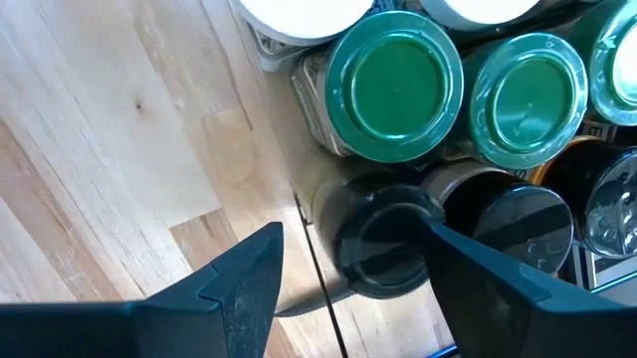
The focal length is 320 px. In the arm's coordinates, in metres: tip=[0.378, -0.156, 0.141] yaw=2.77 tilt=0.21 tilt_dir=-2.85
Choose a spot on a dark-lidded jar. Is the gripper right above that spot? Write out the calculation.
Dark-lidded jar: pixel (387, 248)
Going straight down, the gripper lands at: (356, 234)
Offset right in the picture ≈ 0.011 m
Offset up in the picture ≈ -0.005 m
Picture right, in the arm's axes = (cos(yaw), sin(yaw)) = (cos(2.77), sin(2.77)) = (-0.932, 0.363)
Picture up, in the arm's axes = (-sin(yaw), cos(yaw)) = (-0.363, -0.932)
Move = offset right × picture right + offset up × picture up = 0.011 × (-0.932, 0.363) + (-0.005) × (-0.363, -0.932) = (-0.008, 0.009) m
Target = tip + move = (0.378, -0.156) + (-0.008, 0.009) = (0.370, -0.147) m
Distance to move = √((-0.008)² + 0.009²) = 0.012 m
Lined up (within 0.02 m)? 0.012 < 0.02, so yes
